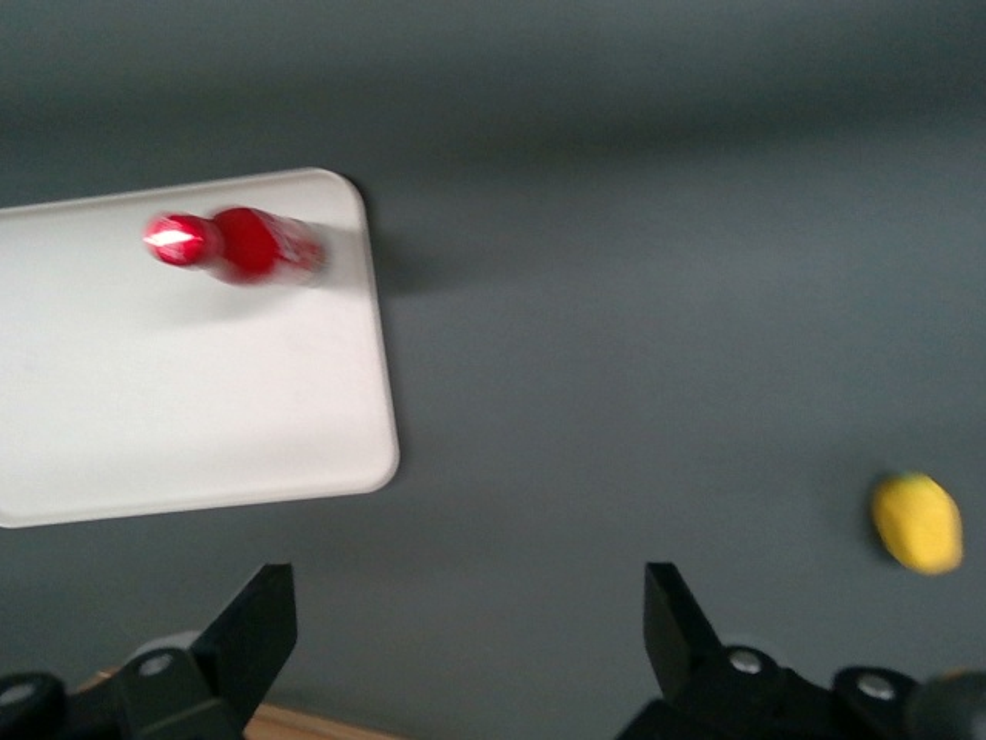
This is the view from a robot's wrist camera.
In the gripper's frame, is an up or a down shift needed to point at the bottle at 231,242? up
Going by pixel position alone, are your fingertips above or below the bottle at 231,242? below
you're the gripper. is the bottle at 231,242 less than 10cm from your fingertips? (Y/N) N
